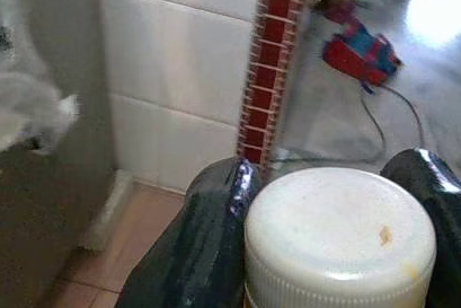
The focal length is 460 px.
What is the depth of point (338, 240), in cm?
6.5
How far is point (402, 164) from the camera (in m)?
0.09
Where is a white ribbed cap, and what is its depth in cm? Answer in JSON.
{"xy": [342, 240], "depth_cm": 6.5}
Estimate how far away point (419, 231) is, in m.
0.07
